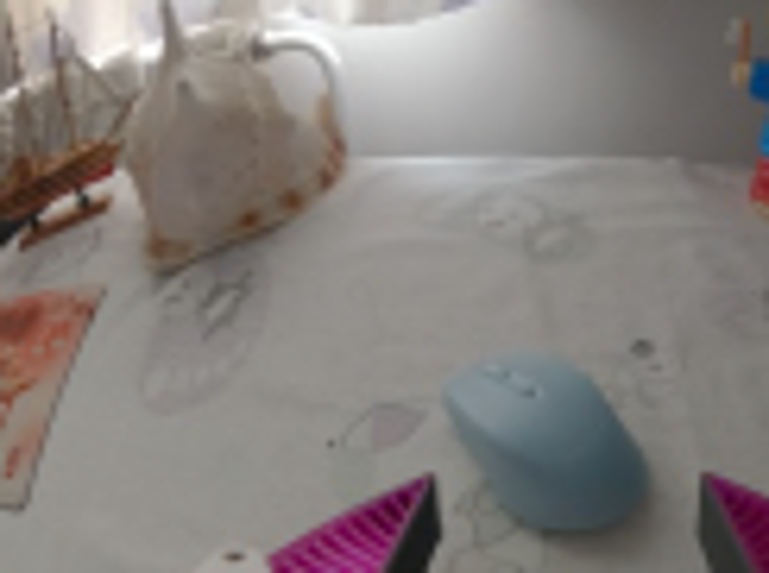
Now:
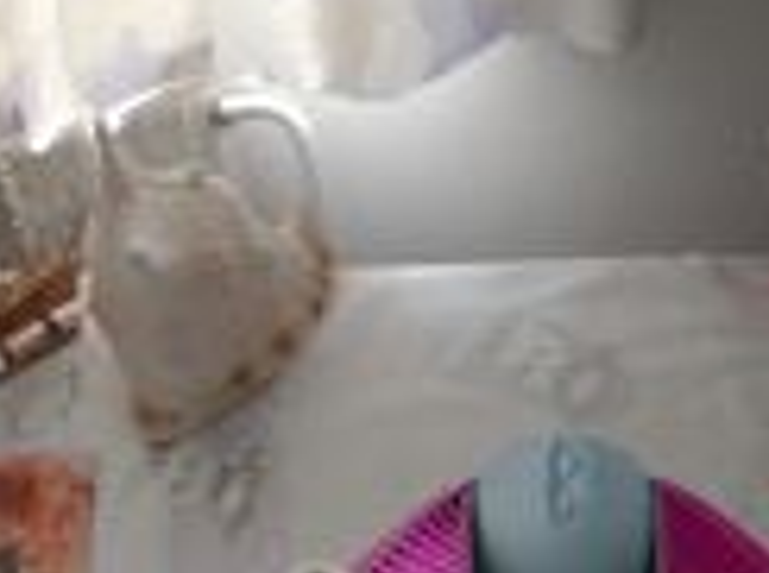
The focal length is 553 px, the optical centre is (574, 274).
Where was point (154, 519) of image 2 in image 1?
[143, 325]
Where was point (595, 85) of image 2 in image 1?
[596, 36]
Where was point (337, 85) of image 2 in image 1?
[366, 15]
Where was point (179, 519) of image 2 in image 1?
[166, 324]
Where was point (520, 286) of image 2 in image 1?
[506, 172]
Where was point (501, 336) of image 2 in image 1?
[482, 202]
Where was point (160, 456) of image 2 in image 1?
[163, 281]
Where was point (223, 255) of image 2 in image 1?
[253, 108]
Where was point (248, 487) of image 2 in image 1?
[235, 300]
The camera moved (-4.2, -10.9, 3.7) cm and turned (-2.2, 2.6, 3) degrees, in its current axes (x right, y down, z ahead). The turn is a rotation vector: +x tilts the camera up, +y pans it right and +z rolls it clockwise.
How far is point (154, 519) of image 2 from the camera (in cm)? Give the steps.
Same point in image 1: (143, 325)
Lens distortion: too large to triangulate
Depth by eye ≈ 23.1 cm
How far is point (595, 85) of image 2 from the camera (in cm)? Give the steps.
Same point in image 1: (596, 36)
Lens distortion: too large to triangulate
Depth by eye ≈ 59.5 cm
